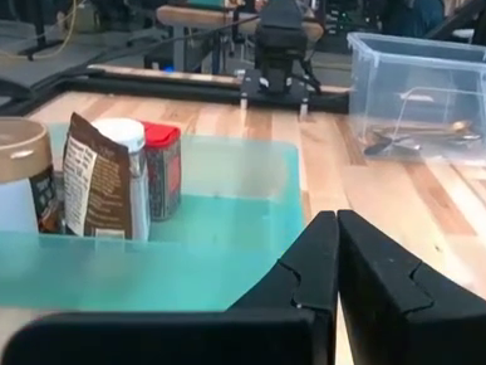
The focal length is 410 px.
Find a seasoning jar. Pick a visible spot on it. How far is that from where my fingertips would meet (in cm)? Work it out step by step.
Where the fingertips would meet: at (341, 230), depth ≈ 11.0 cm
Seasoning jar: at (163, 135), depth ≈ 37.5 cm
Forward = object depth - fingertip depth = 37.5 - 11.0 = 26.5 cm
Right of the fingertips ≈ -13.9 cm
Down from the fingertips ≈ -4.1 cm
Distance = √(forward² + right² + down²) = √(26.5² + (-13.9)² + (-4.1)²) = 30.2 cm
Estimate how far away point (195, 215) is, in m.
0.408
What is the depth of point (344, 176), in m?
0.524
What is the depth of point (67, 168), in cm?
30.0
